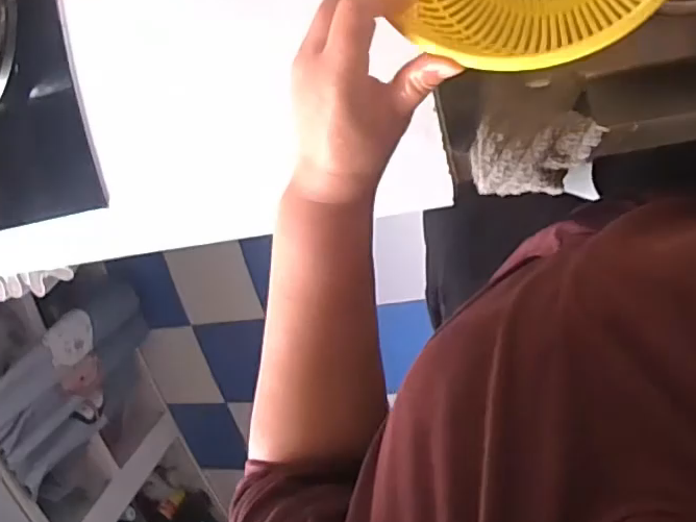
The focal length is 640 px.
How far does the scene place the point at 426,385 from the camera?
0.283m

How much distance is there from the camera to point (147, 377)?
68.90 inches

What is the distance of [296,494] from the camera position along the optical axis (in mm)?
348

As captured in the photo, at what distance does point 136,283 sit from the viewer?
5.126ft

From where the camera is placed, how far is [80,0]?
548mm

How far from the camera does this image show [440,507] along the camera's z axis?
0.234 m

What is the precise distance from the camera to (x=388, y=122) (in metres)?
0.352
